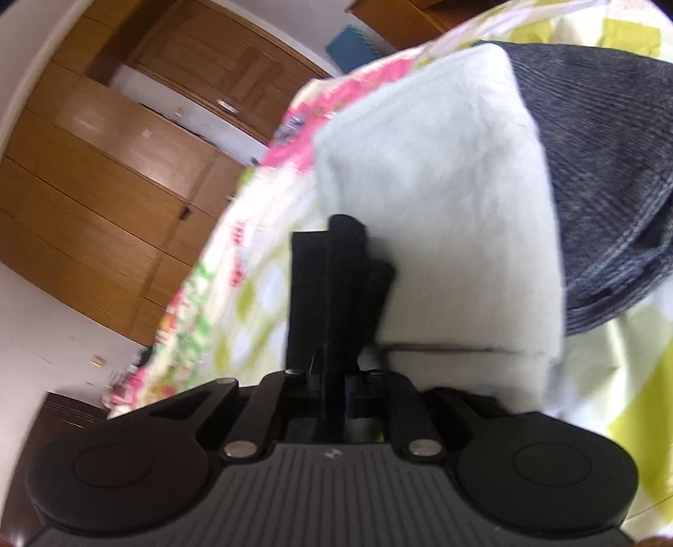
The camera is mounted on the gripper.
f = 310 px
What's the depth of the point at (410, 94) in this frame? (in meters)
0.19 m

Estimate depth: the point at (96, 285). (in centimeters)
195 cm

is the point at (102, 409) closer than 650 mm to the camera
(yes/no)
No

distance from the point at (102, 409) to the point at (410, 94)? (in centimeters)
200 cm

